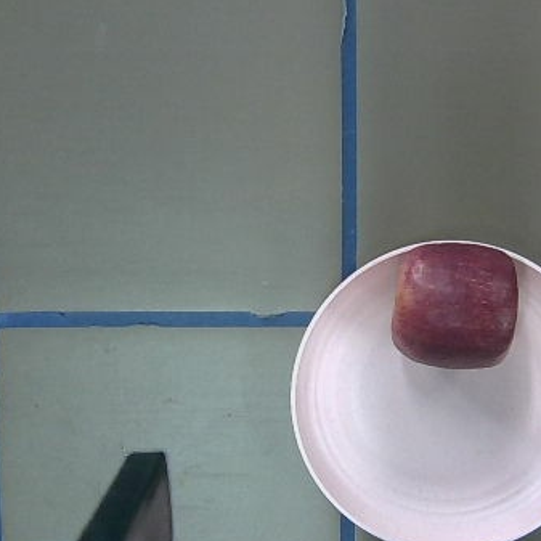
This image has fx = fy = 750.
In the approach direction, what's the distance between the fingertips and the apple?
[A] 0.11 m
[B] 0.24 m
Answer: [B] 0.24 m
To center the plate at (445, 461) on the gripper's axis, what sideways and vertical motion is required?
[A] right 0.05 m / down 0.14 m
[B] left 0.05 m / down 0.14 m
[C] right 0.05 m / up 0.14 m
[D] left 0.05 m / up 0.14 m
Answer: [A] right 0.05 m / down 0.14 m
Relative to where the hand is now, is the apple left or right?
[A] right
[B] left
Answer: [A] right
